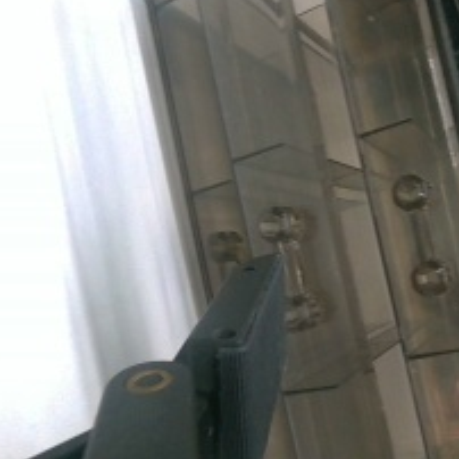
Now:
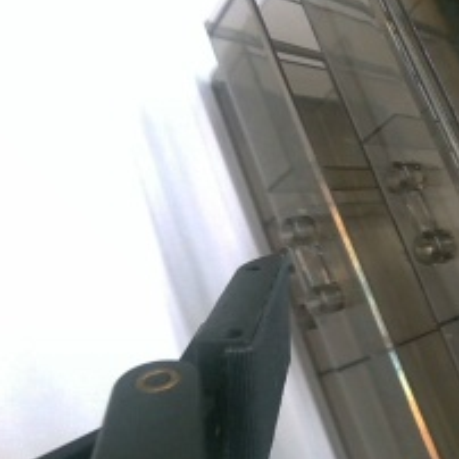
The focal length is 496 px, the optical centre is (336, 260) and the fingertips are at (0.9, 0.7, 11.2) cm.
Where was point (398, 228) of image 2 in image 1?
[389, 244]
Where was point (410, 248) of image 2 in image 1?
[399, 270]
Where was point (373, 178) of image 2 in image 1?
[363, 180]
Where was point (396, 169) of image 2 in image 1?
[412, 183]
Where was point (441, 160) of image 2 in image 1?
[442, 180]
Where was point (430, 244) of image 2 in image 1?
[432, 273]
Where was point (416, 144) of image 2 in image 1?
[419, 156]
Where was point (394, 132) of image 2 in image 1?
[399, 138]
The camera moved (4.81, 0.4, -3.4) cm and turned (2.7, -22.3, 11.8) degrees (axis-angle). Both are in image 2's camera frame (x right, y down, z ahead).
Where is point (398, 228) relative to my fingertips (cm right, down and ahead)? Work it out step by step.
Same point in image 1: (389, 244)
Lens distortion: small
Without the rotation = (389, 244) rotated by (-2.7, 22.3, -11.8) degrees = (600, 233)
Shift in x = 600 - 398 = 202 px
Pixels from centre = 600 - 336 = 264 px
Depth = (focal length * move right - pixels from centre * move ahead) / shift = (496 * 4.81 - 264 * (-3.4)) / 202 = (2385.76 - (-897.6)) / 202 = 3283.36 / 202 = 16.3 cm
Right of the camera = (x - centre x) * depth / focal length = (398 - 336) * 16.3 / 496 = 2.0 cm
Down from the camera = (y - centre y) * depth / focal length = (228 - 260) * 16.3 / 496 = -1.1 cm
From the fingertips = (right, down, depth) - fingertips = (2.0, -1.1, 16.3) - (0.9, 0.7, 11.2) = (1.1, -1.8, 5.1) cm
If I closed now, would that point be between the fingertips? no
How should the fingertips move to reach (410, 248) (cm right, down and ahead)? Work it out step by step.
Same point in image 1: (399, 270)
Lens distortion: small
Without the rotation = (399, 270) rotated by (-2.7, 22.3, -11.8) degrees = (619, 260)
Shift in x = 619 - 410 = 209 px
Pixels from centre = 619 - 336 = 283 px
Depth = (focal length * move right - pixels from centre * move ahead) / shift = (496 * 4.81 - 283 * (-3.4)) / 209 = (2385.76 - (-962.2)) / 209 = 3347.96 / 209 = 16.0 cm
Right of the camera = (x - centre x) * depth / focal length = (410 - 336) * 16.0 / 496 = 2.4 cm
Down from the camera = (y - centre y) * depth / focal length = (248 - 260) * 16.0 / 496 = -0.4 cm
From the fingertips = (right, down, depth) - fingertips = (2.4, -0.4, 16.0) - (0.9, 0.7, 11.2) = (1.5, -1.1, 4.8) cm
If I closed now, would that point be between the fingertips? no
